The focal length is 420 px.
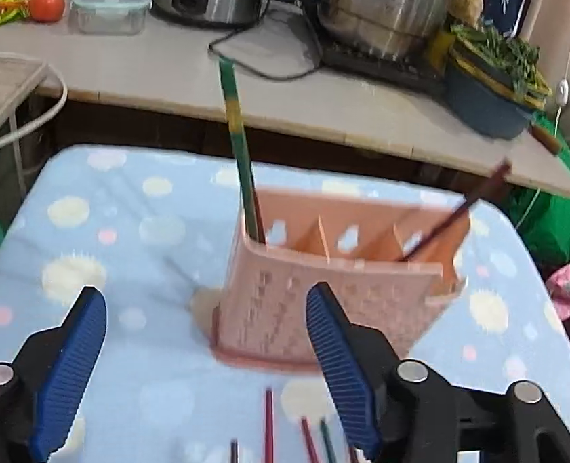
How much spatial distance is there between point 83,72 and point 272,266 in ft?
1.559

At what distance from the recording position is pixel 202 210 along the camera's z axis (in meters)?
0.457

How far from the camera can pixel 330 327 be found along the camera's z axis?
10.3 cm

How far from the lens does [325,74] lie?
0.733 m

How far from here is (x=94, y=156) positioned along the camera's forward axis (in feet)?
1.561

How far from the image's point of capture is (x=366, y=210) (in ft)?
1.009

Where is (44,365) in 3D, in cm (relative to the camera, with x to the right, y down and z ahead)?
(-4.8, 3.0, 7.3)

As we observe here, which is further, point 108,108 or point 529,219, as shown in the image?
point 529,219

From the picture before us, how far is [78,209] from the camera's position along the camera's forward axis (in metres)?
0.408

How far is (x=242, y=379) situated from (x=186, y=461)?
0.085 m

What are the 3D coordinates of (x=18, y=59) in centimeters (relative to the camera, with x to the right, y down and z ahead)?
(-37.4, -24.1, 46.7)

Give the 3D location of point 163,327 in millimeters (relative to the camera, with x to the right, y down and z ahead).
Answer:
(-102, 85, 344)

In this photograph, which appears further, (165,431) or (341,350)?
(165,431)

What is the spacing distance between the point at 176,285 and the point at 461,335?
0.303m

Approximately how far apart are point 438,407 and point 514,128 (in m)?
0.824

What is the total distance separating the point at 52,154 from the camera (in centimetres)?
67.3

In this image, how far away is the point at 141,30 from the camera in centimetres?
68.6

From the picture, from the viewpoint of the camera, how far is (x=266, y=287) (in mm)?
266

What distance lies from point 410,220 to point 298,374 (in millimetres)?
157

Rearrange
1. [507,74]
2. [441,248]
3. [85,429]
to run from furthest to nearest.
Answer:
[507,74] > [441,248] > [85,429]

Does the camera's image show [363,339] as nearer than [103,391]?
Yes

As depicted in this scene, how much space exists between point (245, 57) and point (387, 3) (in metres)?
0.282

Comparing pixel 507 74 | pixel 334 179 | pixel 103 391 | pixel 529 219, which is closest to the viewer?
pixel 103 391
